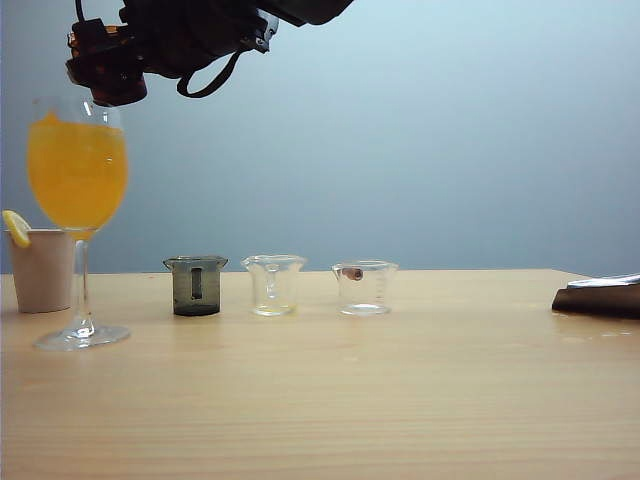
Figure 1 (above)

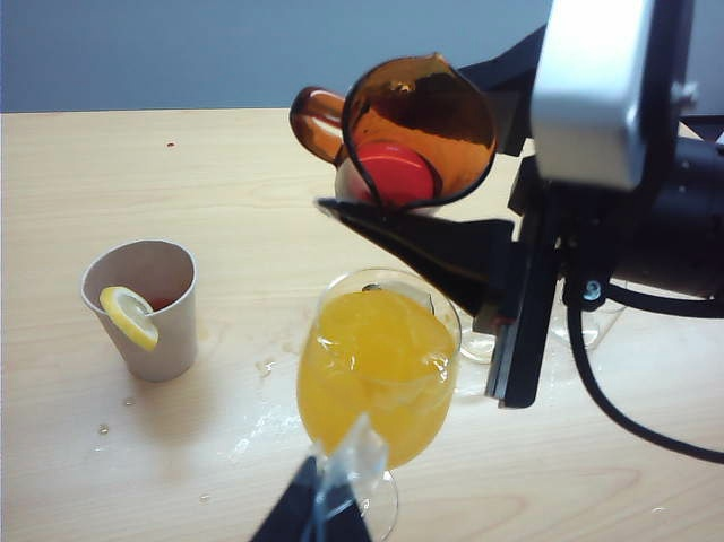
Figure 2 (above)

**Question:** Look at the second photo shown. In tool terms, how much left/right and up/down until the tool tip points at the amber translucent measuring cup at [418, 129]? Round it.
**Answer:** right: 3 centimetres, then up: 3 centimetres

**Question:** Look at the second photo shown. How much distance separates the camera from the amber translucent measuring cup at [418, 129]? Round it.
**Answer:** ~21 centimetres

